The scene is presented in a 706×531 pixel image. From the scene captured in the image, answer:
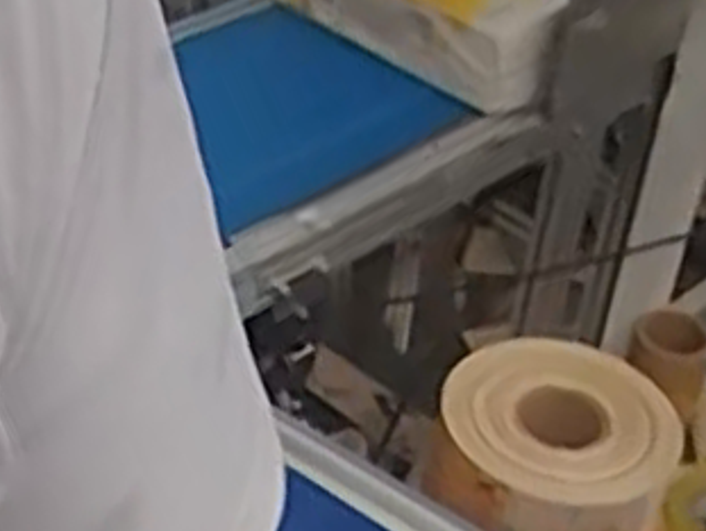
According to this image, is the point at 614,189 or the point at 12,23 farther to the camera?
the point at 614,189

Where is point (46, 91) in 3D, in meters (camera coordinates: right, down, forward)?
(-0.063, -0.036, 0.301)

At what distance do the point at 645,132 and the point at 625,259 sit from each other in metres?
0.17

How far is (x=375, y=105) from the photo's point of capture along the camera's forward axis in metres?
1.55

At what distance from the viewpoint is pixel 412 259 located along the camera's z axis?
2.12 meters

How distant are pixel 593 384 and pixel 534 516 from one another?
15.9cm

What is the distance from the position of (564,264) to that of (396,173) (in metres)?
0.35

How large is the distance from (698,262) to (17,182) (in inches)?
74.07

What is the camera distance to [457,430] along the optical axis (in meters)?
1.31

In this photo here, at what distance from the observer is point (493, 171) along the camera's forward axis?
60.40 inches

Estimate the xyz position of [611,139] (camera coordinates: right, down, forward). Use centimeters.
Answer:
(31.3, -15.1, 178.4)

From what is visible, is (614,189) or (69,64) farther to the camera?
(614,189)

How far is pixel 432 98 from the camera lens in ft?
4.95

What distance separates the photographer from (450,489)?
4.249 ft

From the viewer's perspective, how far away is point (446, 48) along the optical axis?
1493 millimetres

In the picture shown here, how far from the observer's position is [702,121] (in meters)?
1.73

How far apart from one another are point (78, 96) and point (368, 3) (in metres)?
1.29

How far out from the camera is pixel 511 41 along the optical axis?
1.47m

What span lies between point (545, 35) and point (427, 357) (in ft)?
2.31

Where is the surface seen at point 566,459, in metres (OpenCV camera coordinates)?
(0.190, 0.173, 1.290)
